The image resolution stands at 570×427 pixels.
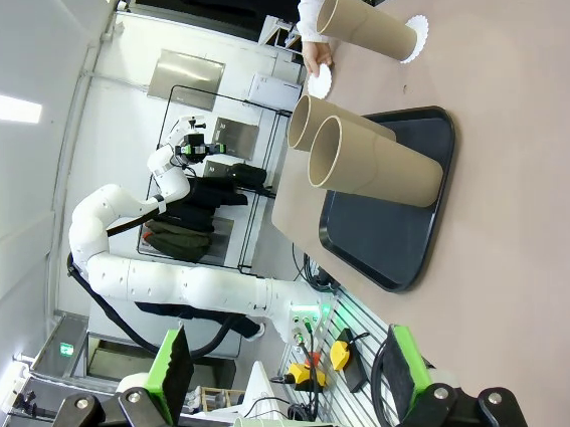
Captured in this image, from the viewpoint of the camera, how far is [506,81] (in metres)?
0.35

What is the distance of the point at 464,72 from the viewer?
42.6 cm

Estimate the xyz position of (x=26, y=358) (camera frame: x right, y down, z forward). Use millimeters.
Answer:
(-2985, 1640, 3218)

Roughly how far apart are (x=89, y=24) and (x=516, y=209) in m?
4.51

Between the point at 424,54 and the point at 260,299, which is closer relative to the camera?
the point at 424,54

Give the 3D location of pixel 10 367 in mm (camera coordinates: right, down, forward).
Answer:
(-2991, 1641, 2903)

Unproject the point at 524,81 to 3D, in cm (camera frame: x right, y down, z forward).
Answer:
(26.6, -14.9, 32.6)

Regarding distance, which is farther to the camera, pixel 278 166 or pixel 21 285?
pixel 278 166

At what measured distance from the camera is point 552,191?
28.2 cm

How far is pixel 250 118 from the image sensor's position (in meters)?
4.24

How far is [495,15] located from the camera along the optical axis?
37.3 cm

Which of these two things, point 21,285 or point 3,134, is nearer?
point 3,134

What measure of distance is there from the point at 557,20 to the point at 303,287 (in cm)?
87.0

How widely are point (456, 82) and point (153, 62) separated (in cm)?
430.3

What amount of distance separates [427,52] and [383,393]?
0.64 metres

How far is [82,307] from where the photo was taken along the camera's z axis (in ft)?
13.64

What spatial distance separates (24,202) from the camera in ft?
9.79

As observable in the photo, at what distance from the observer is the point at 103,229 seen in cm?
86.7

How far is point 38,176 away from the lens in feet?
10.52

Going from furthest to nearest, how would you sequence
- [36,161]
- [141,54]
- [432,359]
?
1. [141,54]
2. [36,161]
3. [432,359]

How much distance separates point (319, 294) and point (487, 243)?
0.66m

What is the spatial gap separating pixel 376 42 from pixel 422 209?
0.942 ft

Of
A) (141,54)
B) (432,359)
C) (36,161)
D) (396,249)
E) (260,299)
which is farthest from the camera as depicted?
(141,54)
